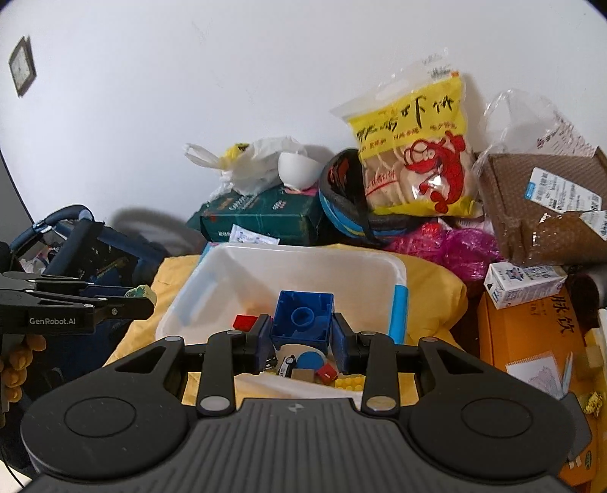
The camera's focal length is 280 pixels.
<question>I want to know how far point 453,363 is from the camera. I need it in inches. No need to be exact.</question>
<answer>3 inches</answer>
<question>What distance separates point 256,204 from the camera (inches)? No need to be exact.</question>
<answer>24 inches</answer>
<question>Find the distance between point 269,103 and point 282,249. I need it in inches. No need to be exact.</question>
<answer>16 inches</answer>
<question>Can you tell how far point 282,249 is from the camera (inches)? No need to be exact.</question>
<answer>15 inches</answer>
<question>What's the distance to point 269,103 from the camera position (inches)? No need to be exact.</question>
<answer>24 inches</answer>
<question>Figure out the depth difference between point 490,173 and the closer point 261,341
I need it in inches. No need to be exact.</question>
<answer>9 inches</answer>
